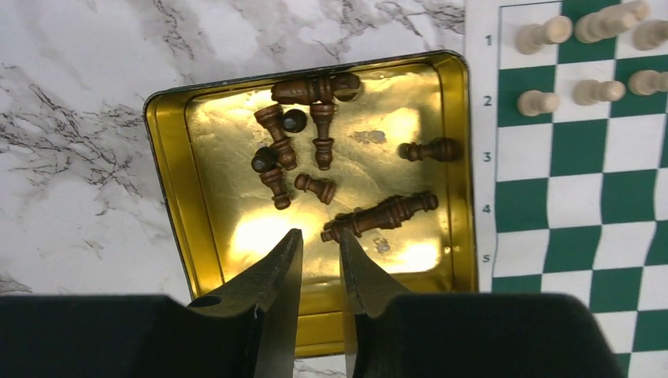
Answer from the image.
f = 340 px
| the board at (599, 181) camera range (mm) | 235 |
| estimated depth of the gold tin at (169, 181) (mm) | 193 |
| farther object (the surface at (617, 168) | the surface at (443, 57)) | surface at (617, 168) |
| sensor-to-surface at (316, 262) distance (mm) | 250 |
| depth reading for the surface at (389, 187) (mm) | 236 |
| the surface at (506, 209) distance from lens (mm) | 240 |
